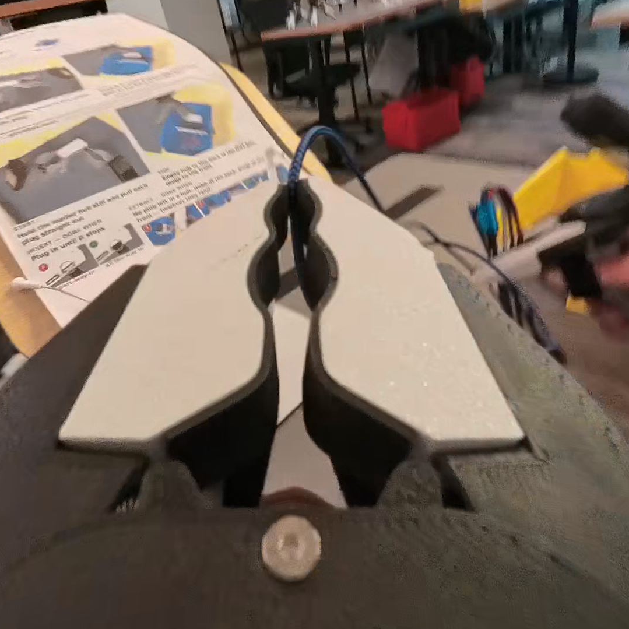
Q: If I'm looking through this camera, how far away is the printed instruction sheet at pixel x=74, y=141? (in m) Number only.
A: 0.400
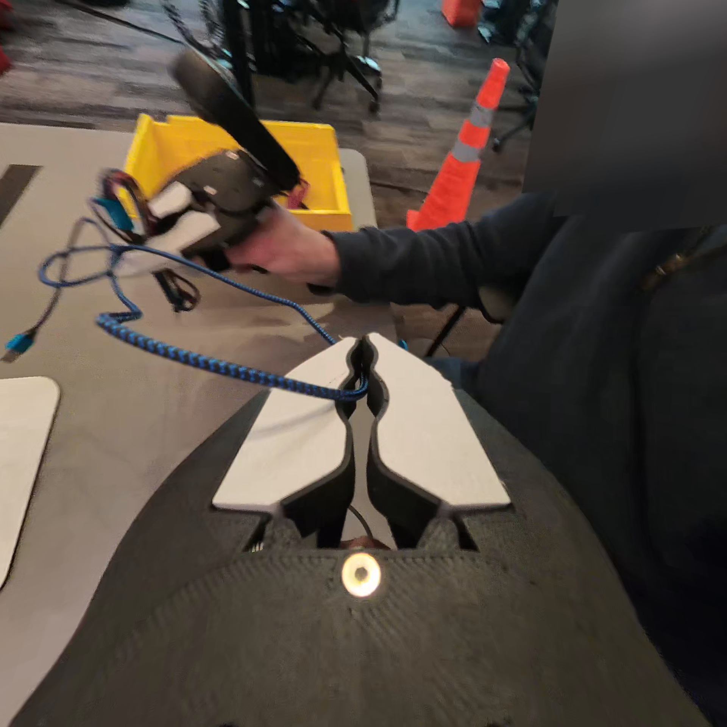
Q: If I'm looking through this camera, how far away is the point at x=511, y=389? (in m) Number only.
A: 0.345
